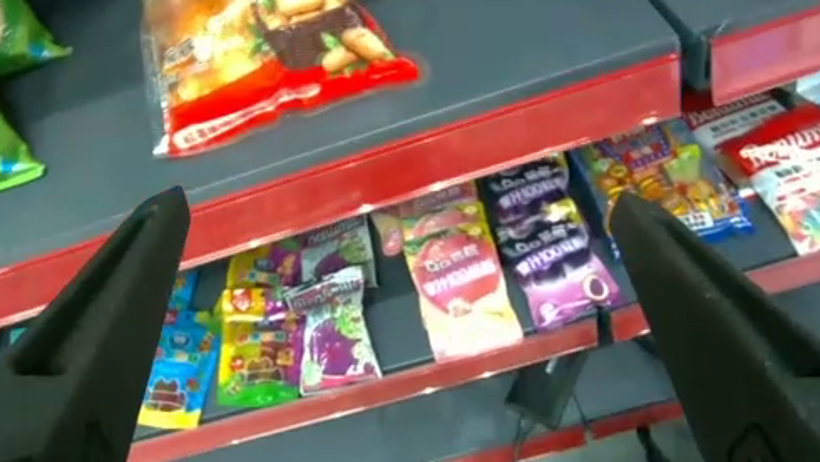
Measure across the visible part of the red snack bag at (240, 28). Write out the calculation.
Actual size ≈ 15.2 cm
Edge pixels: (146, 40), (367, 14)
Apparent size = √((367 - 146)² + (40 - 14)²) = 223 px
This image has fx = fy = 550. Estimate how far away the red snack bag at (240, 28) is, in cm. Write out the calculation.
Depth = focal length · actual size / apparent size = 550 · 15.2 / 223 = 37.5 cm
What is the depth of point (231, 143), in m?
0.368
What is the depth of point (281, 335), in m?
0.726
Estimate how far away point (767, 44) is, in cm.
32.0
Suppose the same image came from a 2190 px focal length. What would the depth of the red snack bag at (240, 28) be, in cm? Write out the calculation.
Depth = focal length · actual size / apparent size = 2190 · 15.2 / 223 = 149.3 cm
